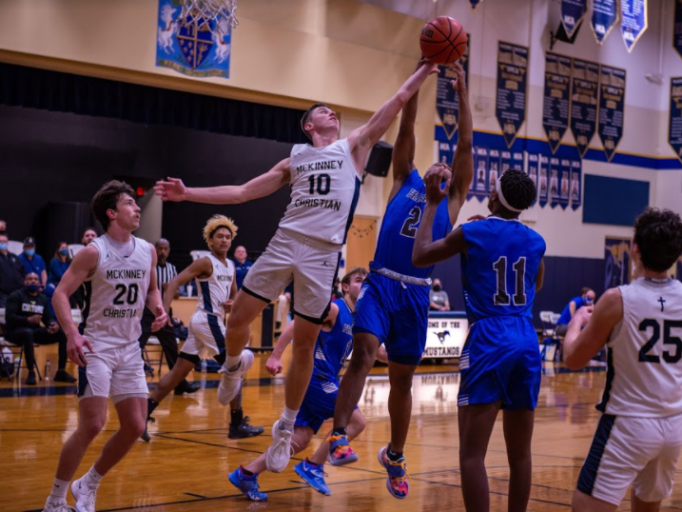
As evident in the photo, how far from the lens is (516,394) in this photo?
4166 mm

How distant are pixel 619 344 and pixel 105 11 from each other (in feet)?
44.9

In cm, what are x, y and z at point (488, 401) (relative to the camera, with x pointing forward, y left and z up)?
(412, -71, -70)

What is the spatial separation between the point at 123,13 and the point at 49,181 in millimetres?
6143

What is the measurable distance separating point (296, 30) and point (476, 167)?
6037mm

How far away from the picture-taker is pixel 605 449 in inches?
137

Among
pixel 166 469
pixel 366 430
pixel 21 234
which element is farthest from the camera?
pixel 21 234

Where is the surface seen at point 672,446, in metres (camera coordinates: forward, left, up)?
(3.47, -1.35, -0.78)

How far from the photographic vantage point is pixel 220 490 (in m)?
5.85

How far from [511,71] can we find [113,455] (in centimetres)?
1880

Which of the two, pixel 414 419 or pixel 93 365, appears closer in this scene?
pixel 93 365

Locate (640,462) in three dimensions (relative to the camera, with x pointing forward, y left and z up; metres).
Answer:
(3.47, -1.22, -0.84)

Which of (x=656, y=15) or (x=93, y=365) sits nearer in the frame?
(x=93, y=365)

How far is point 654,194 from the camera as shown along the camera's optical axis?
25.0 meters

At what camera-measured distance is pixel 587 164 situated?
23513 mm

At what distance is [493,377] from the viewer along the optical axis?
4.12 meters

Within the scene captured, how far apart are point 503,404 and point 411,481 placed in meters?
2.38

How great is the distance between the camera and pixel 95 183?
68.3 ft

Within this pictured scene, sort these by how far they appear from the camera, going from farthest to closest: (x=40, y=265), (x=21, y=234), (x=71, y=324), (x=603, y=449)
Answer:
(x=21, y=234) → (x=40, y=265) → (x=71, y=324) → (x=603, y=449)

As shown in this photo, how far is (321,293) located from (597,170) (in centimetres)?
2000

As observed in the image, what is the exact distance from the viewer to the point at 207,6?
46.8 ft

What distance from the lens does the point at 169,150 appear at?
72.2 ft

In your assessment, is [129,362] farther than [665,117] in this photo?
No
